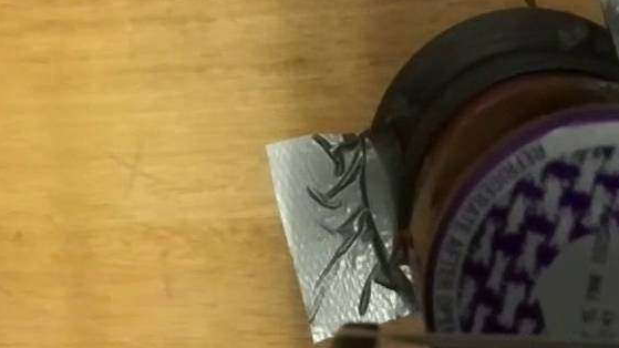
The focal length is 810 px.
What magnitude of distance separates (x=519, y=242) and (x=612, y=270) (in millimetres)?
18

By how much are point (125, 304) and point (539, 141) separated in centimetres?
18.7

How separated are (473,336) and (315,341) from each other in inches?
5.64

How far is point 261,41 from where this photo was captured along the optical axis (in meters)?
0.271

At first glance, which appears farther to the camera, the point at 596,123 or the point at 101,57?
the point at 101,57

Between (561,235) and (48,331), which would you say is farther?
(48,331)

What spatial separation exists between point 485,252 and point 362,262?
13.1 centimetres

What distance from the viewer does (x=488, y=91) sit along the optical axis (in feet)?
0.650

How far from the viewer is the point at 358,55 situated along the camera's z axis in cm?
26.7

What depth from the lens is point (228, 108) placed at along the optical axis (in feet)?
0.905

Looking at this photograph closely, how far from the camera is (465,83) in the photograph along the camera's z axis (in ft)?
0.752

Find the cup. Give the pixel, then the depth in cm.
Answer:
[606,273], 14.4 cm

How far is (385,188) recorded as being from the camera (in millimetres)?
269

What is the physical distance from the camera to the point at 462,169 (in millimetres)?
160

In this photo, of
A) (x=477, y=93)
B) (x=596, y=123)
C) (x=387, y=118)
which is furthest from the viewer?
(x=387, y=118)

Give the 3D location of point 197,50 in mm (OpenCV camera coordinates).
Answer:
(-35, -39, 274)

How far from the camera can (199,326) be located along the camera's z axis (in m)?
0.289

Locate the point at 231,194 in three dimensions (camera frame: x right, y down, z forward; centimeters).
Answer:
(-2.5, 0.7, 28.0)
